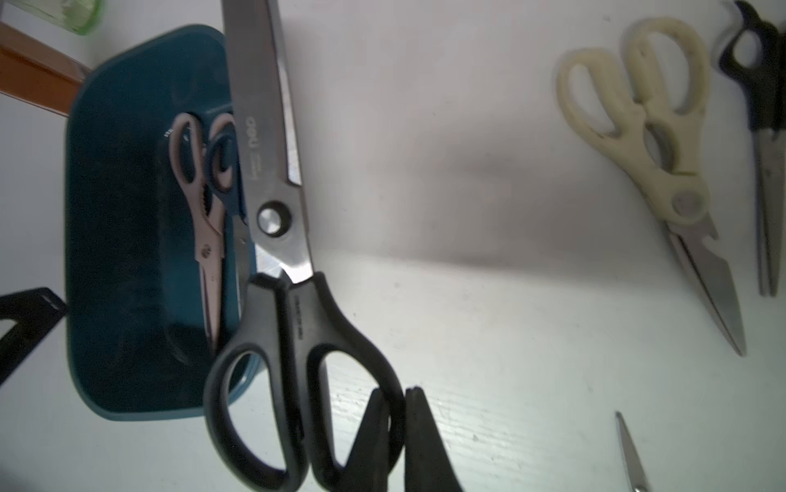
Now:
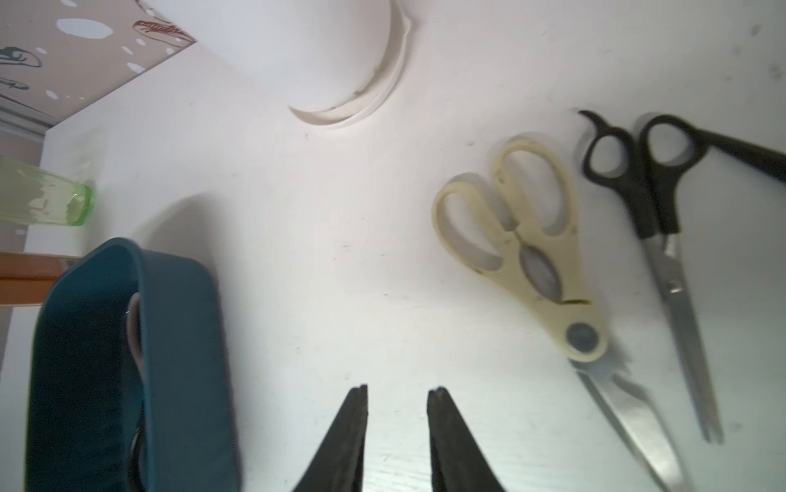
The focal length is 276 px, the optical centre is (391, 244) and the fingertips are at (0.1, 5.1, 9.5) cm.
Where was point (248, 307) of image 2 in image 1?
[325, 152]
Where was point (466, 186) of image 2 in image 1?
[601, 56]
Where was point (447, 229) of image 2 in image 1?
[569, 97]
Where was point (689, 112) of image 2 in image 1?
out of view
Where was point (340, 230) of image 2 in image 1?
[445, 89]
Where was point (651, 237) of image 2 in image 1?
[764, 128]
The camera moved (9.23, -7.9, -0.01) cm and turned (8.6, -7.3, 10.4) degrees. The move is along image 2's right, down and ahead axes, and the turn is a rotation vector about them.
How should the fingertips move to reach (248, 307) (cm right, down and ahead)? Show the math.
In image 1: (325, 152)
Lens distortion: small
Corrected for the turn = (325, 152) rotated by (-8.6, 7.3, -10.4) degrees = (352, 207)
Shift in x = 352 - 248 = 104 px
Pixels from centre = 352 - 391 = -39 px
Depth = (focal length × move right - pixels from centre × move ahead) / shift = (276 × 9.23 - (-39) × (-0.01)) / 104 = (2547.48 - 0.39) / 104 = 2547.09 / 104 = 24.5 cm
Right of the camera ≈ -12.8 cm
Down from the camera ≈ 5.2 cm
Offset = (right, down, depth) - fingertips = (-12.8, 5.2, 24.5) - (0.1, 5.1, 9.5) = (-12.9, 0.1, 15.0) cm
Between the fingers? no
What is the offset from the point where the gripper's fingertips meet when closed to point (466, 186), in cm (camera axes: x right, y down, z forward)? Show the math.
In image 1: (601, 56)
Lens distortion: small
Corrected for the turn = (601, 56) rotated by (-8.6, 7.3, -10.4) degrees = (602, 60)
Shift in x = 602 - 466 = 136 px
Pixels from centre = 602 - 391 = 211 px
Depth = (focal length × move right - pixels from centre × move ahead) / shift = (276 × 9.23 - 211 × (-0.01)) / 136 = (2547.48 - (-2.11)) / 136 = 2549.59 / 136 = 18.7 cm
Right of the camera ≈ 5.1 cm
Down from the camera ≈ -3.7 cm
Offset = (right, down, depth) - fingertips = (5.1, -3.7, 18.7) - (0.1, 5.1, 9.5) = (5.0, -8.8, 9.2) cm
Between the fingers? no
